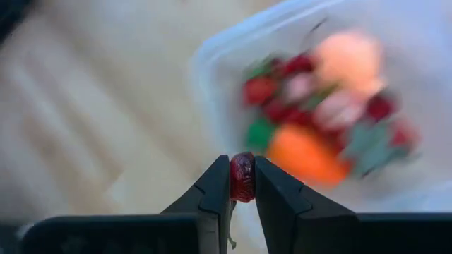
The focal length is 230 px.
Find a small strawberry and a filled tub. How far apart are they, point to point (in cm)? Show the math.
Small strawberry: at (242, 176), depth ≈ 10.9 cm
Filled tub: at (211, 70), depth ≈ 26.1 cm
Difference in the image plane ≈ 9.0 cm
Depth difference = 26.1 − 10.9 = 15.2 cm
Total distance = √(difference in the image plane² + depth difference²) = √(9.0² + 15.2²) = 17.7 cm
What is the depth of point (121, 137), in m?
0.281
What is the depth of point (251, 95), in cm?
23.8
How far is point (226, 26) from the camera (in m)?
0.263
